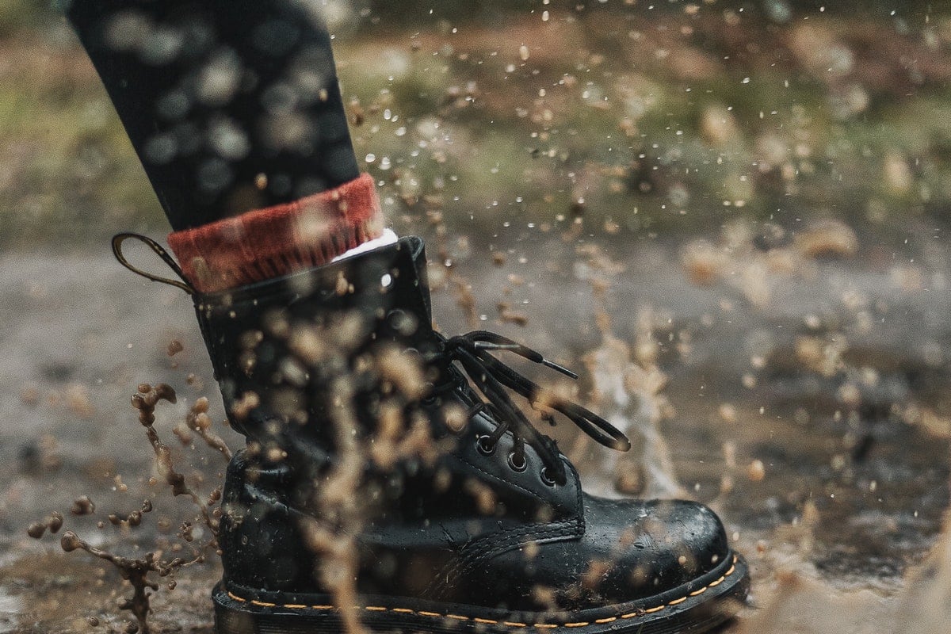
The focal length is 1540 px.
Estimate the camera's range to the red sock. Measure in cm. Just the number.

78.8

How far is it from the boot pull tab loop at (157, 252) over to the red sock at (279, 237)? Measure in cm. Just the number.

8.2

